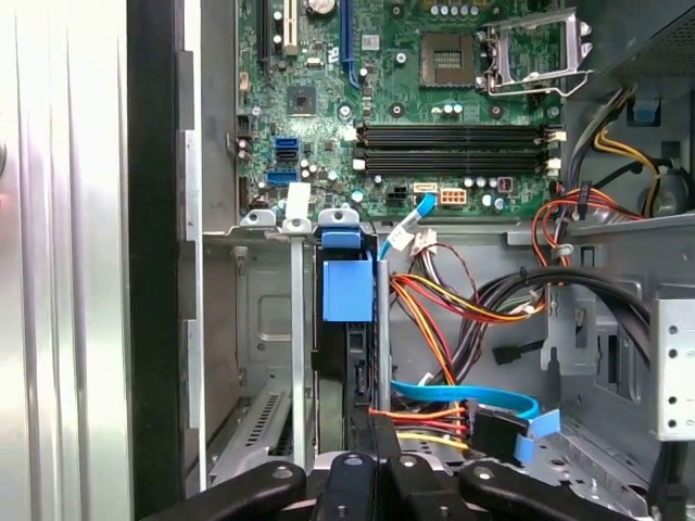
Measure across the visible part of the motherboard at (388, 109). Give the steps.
Physical size ≈ 24.2 cm
Endpoints: (237, 109), (560, 109)
Apparent size = 560 - 237 = 323 px
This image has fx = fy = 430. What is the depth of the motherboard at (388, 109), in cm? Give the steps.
Distance from the camera = focal length × physical size / apparent size = 430 × 24.2 / 323 = 32.2 cm
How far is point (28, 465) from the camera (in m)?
0.339
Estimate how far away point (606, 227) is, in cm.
26.1
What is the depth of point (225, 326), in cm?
29.7
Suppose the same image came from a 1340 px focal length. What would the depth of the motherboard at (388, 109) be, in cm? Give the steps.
Distance from the camera = focal length × physical size / apparent size = 1340 × 24.2 / 323 = 100.4 cm
